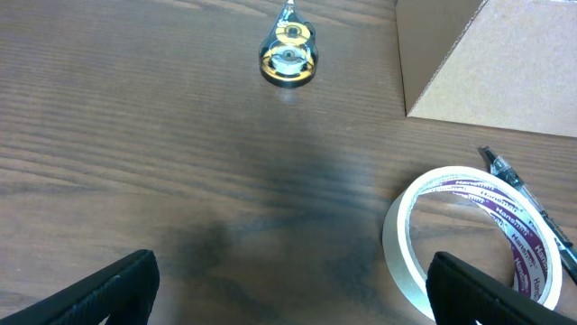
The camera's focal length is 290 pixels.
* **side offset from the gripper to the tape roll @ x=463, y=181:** right by 109 mm
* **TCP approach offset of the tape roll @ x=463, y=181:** 88 mm
